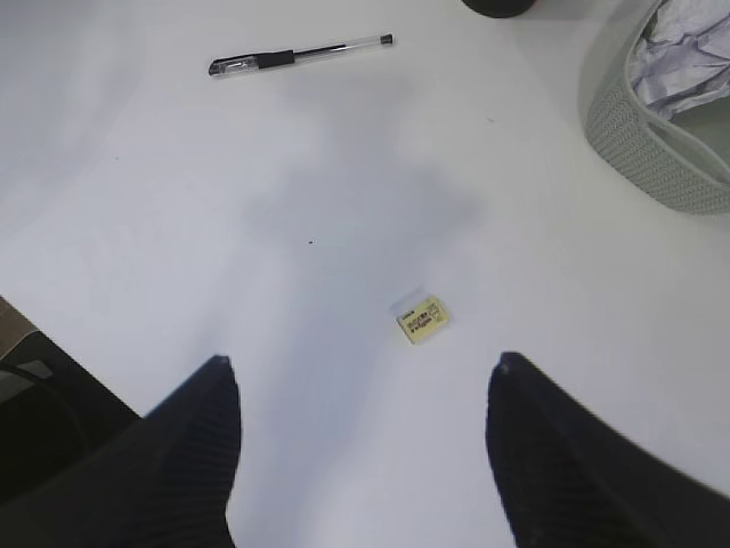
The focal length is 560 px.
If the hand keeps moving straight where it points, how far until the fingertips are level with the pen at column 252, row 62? 375 millimeters.
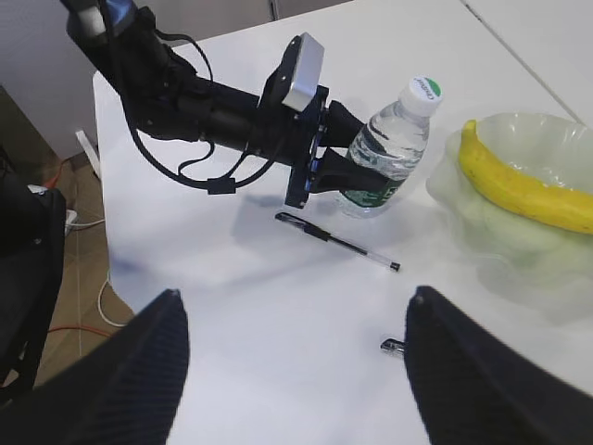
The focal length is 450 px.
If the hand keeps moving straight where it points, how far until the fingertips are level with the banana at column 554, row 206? 325 millimeters.
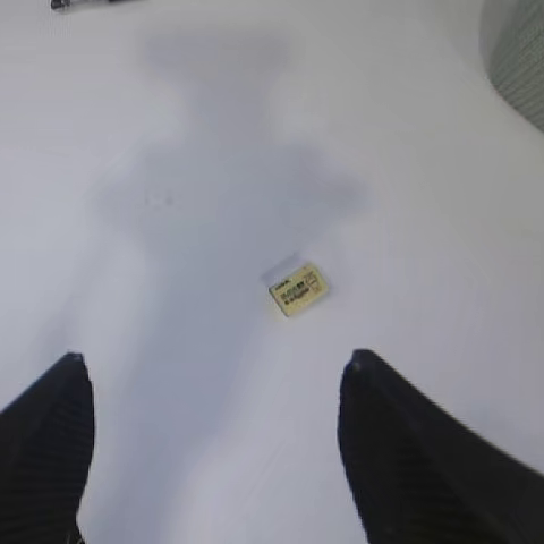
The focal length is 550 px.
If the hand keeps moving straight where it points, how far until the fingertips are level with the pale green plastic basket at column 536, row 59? 245 millimeters.
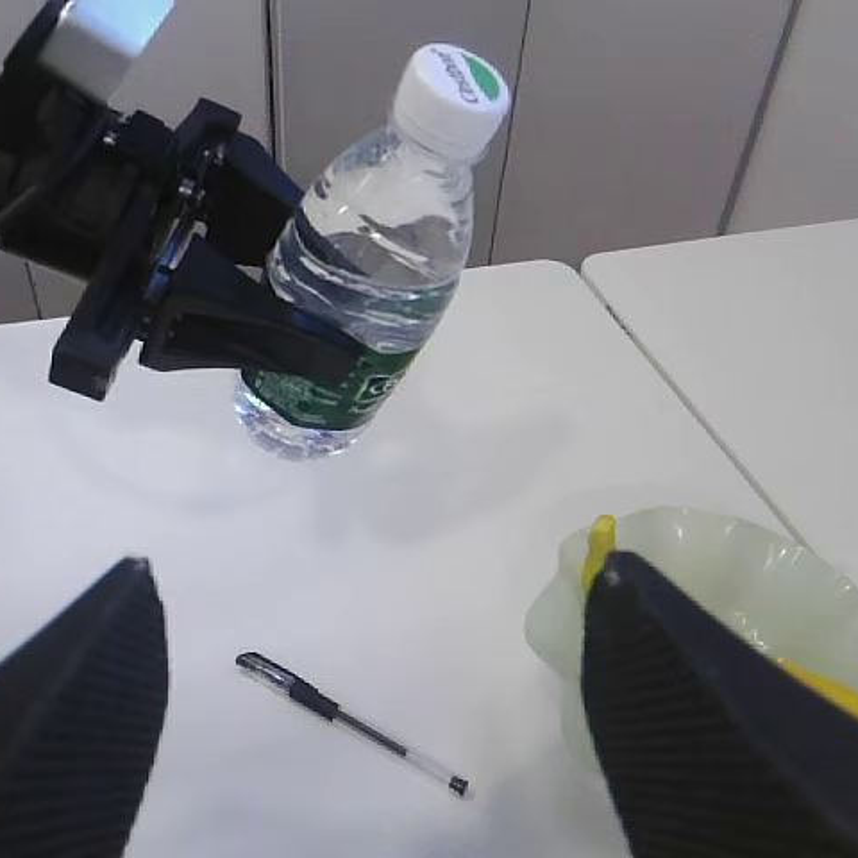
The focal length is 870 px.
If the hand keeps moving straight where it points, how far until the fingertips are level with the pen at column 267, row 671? 317 millimeters.
